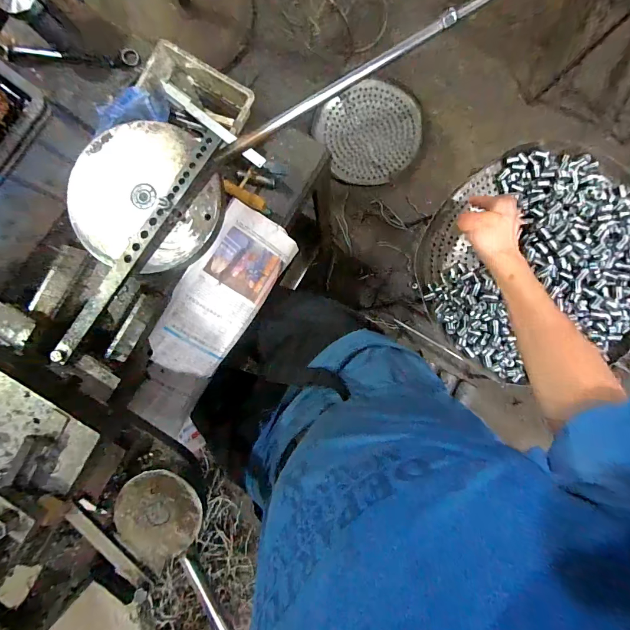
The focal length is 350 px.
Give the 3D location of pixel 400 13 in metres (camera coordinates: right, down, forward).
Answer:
(0.316, -1.110, 1.297)

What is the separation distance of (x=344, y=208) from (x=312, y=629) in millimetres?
1250

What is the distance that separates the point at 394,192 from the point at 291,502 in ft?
3.923

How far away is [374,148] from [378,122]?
92 millimetres

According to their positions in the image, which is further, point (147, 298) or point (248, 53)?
point (248, 53)

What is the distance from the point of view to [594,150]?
4.227 ft

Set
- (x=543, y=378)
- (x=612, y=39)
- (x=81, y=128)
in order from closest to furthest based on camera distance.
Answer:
1. (x=543, y=378)
2. (x=81, y=128)
3. (x=612, y=39)

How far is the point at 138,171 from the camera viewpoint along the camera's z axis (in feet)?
1.470

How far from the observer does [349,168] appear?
1.316 meters

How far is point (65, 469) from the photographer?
15.10 inches

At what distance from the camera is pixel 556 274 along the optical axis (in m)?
0.557

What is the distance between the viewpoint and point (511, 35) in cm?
132.3

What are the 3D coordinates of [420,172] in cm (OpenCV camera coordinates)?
(38.3, -51.8, 128.1)

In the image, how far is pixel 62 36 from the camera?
578mm

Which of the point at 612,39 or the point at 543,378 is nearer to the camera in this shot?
the point at 543,378

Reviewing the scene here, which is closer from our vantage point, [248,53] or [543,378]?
[543,378]

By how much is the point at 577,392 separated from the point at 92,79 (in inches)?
33.11

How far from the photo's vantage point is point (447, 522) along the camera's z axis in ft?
0.681

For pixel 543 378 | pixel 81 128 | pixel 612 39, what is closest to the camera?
pixel 543 378

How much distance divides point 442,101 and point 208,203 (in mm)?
1195

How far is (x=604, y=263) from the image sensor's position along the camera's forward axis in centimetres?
55.1

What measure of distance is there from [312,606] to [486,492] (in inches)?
5.59

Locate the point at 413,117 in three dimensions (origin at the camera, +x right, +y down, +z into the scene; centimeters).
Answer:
(35.7, -71.6, 127.5)
